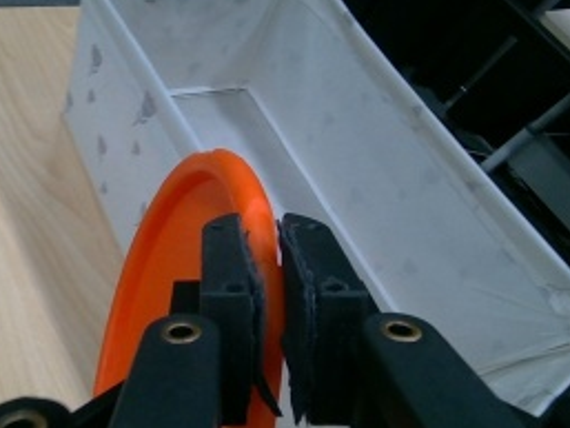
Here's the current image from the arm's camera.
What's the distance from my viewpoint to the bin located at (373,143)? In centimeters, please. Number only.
55.0
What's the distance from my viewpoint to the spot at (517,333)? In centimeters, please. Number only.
47.7
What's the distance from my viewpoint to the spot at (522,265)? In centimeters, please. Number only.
46.3
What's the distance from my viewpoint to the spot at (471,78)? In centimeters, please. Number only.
214.1
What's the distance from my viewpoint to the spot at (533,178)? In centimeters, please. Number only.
172.9
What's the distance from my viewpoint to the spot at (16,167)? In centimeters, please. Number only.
45.6
